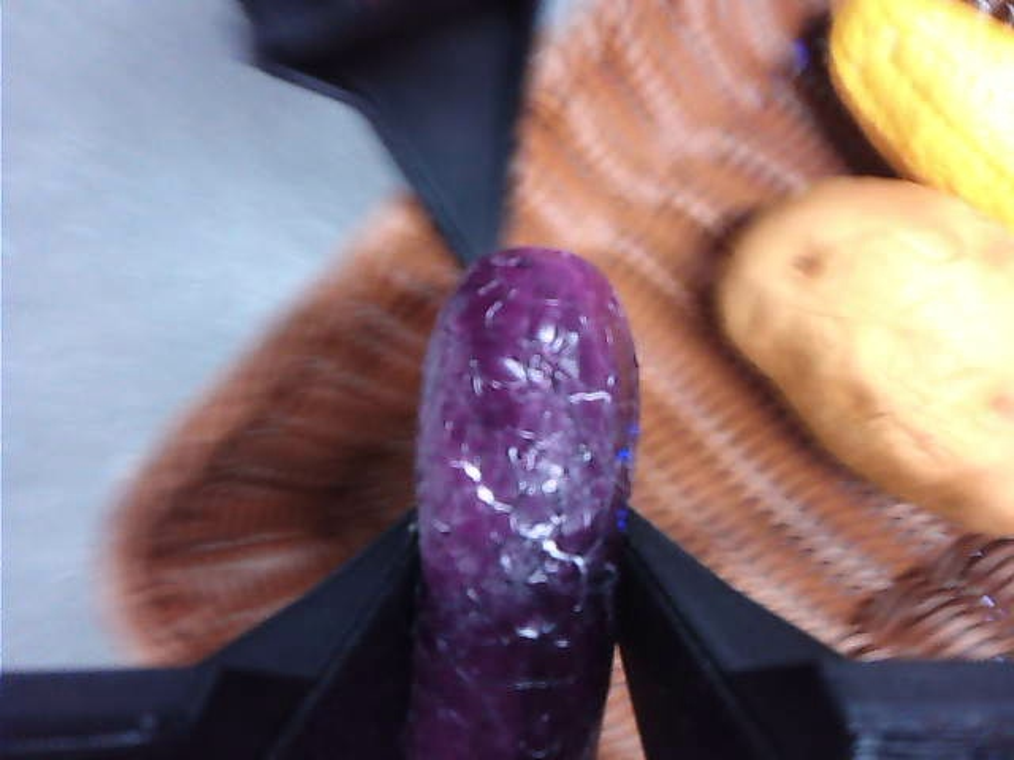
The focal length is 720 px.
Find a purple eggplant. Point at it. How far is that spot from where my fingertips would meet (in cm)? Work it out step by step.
Where the fingertips would meet: at (518, 526), depth ≈ 13.3 cm
Purple eggplant: at (529, 388), depth ≈ 9.7 cm
Ahead = object depth - fingertip depth = 9.7 - 13.3 = -3.6 cm
Right of the fingertips ≈ 0.2 cm
Down from the fingertips ≈ -2.6 cm
Total distance = sqrt(ahead^2 + right^2 + down^2) = sqrt((-3.6)^2 + 0.2^2 + (-2.6)^2) = 4.4 cm
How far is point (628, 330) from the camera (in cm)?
11.2
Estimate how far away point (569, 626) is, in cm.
10.1
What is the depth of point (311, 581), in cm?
21.0
